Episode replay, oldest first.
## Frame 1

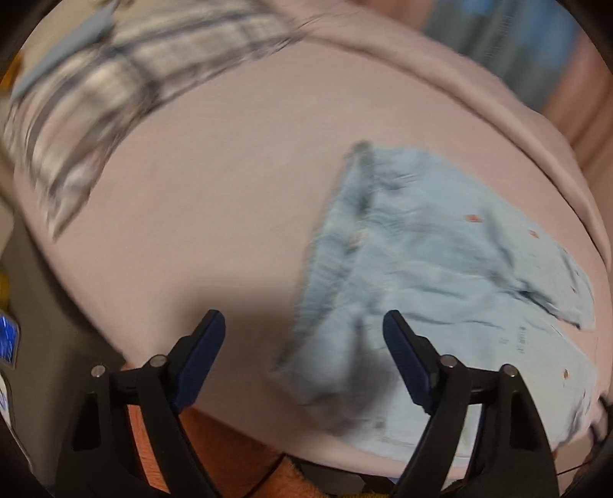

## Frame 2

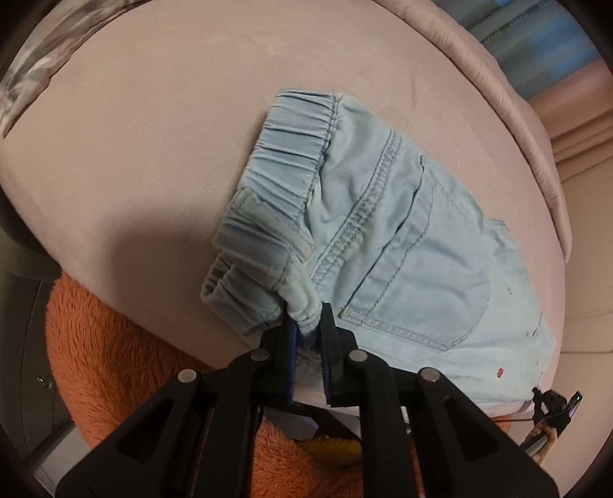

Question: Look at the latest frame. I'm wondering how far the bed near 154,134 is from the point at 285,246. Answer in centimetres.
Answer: 11.8

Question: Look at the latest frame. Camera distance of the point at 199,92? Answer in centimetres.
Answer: 13.3

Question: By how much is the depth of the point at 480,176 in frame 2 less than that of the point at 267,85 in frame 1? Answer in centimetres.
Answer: 7.1

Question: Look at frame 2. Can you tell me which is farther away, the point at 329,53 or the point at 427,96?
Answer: point at 427,96

